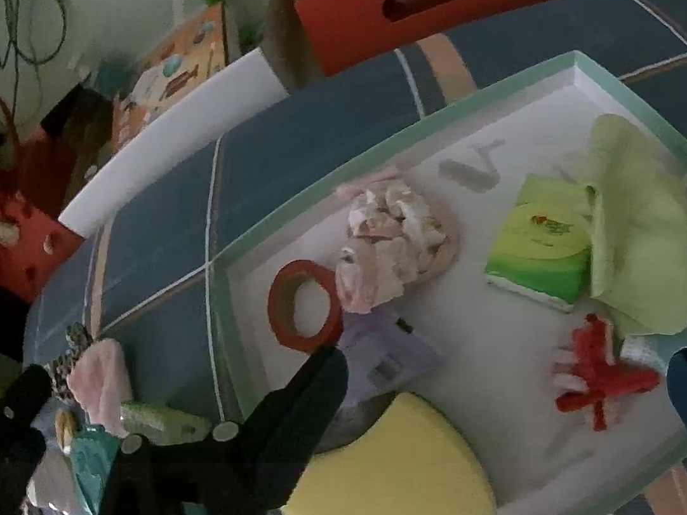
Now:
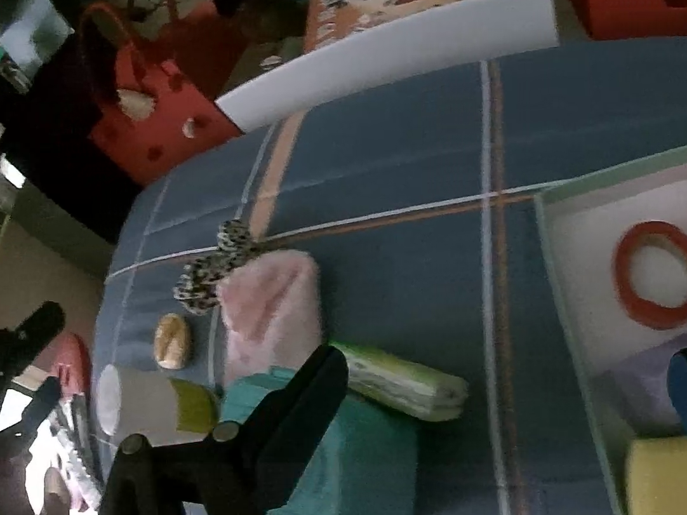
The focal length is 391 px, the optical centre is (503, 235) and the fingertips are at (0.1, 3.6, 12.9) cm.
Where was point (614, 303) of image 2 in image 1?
[276, 342]
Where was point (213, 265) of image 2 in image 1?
[64, 362]
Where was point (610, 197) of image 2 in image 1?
[277, 245]
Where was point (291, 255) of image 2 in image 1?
[105, 343]
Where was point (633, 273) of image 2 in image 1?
[295, 311]
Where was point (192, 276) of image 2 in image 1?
[54, 374]
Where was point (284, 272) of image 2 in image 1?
[103, 358]
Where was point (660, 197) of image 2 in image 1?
[317, 233]
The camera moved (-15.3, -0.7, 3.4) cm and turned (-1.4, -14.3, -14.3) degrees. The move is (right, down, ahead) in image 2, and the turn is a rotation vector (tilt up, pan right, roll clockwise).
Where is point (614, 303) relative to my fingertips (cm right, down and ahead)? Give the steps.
In image 1: (276, 342)
Lens distortion: too large to triangulate
Estimated depth ≈ 20.6 cm
Right of the camera ≈ 6.1 cm
Down from the camera ≈ 3.8 cm
From the fingertips = (right, down, depth) - fingertips = (6.1, 3.8, 20.6) - (0.1, 3.6, 12.9) = (6.0, 0.2, 7.7) cm
Between the fingers? no
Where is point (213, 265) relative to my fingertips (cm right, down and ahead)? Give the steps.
In image 1: (64, 362)
Lens distortion: too large to triangulate
Estimated depth ≈ 22.1 cm
Right of the camera ≈ -20.6 cm
Down from the camera ≈ 2.2 cm
From the fingertips = (right, down, depth) - fingertips = (-20.6, 2.2, 22.1) - (0.1, 3.6, 12.9) = (-20.7, -1.4, 9.2) cm
Between the fingers? no
